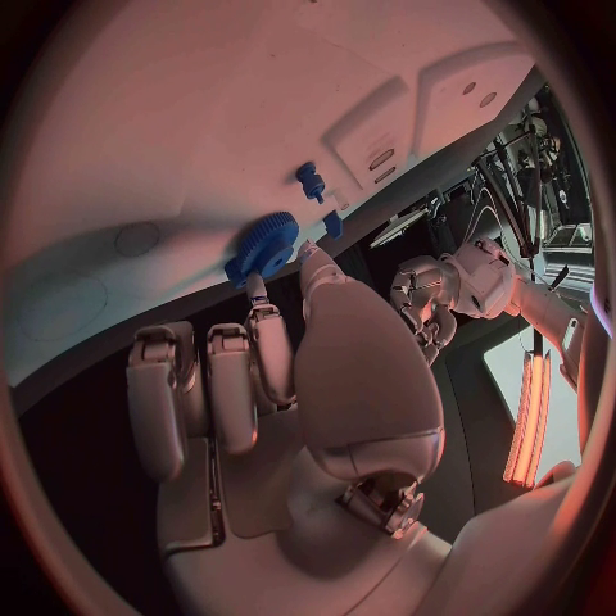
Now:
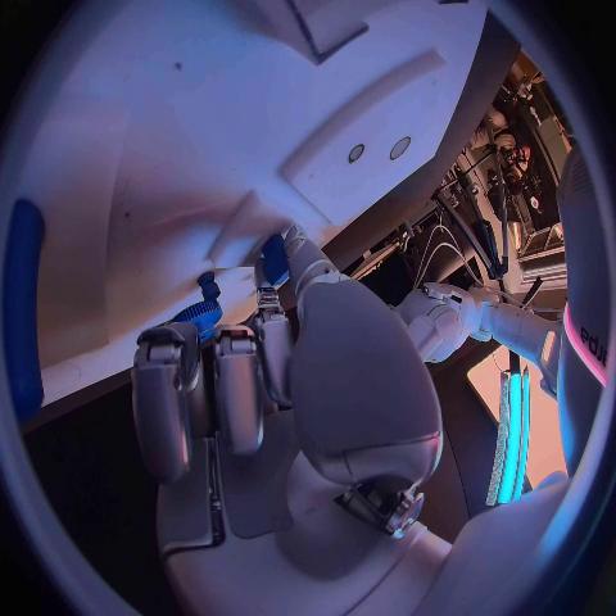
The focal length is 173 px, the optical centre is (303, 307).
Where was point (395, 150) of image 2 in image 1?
[482, 100]
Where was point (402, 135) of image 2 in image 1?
[492, 88]
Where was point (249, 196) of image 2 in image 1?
[393, 83]
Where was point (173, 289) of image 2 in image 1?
[271, 171]
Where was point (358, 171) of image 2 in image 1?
[458, 106]
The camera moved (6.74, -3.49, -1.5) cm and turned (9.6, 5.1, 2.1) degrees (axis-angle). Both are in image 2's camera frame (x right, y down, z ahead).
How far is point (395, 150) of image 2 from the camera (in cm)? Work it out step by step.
Same point in image 1: (482, 100)
Lens distortion: too large to triangulate
Estimated depth ≈ 10.5 cm
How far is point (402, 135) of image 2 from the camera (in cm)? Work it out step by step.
Same point in image 1: (492, 88)
Lens distortion: too large to triangulate
Estimated depth ≈ 8.9 cm
